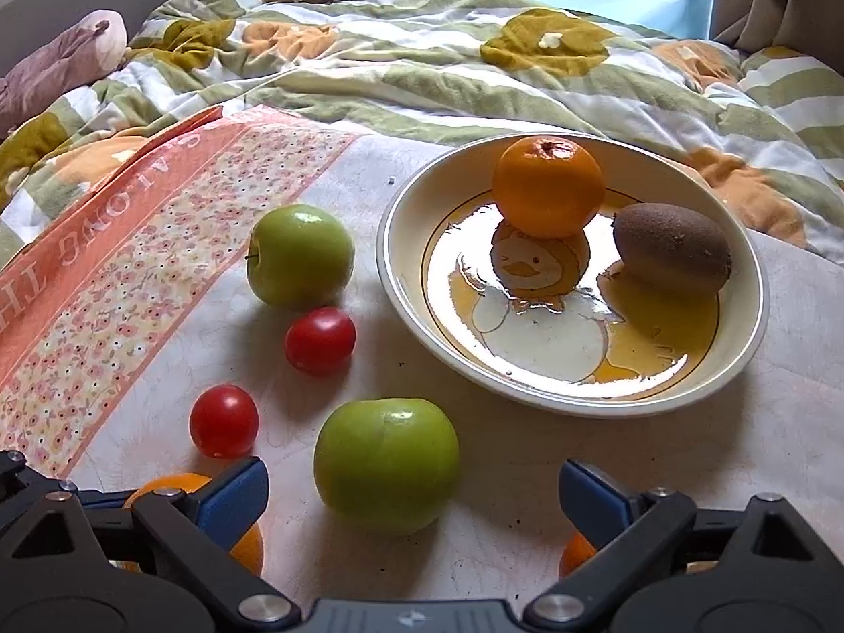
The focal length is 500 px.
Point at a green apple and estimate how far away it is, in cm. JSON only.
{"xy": [386, 461], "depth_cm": 16.1}
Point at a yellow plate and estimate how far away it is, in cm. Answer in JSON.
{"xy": [750, 334], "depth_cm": 18.2}
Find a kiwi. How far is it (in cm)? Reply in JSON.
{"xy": [670, 247], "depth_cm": 21.2}
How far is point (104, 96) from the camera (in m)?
0.830
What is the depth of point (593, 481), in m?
0.113
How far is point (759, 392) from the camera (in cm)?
20.2
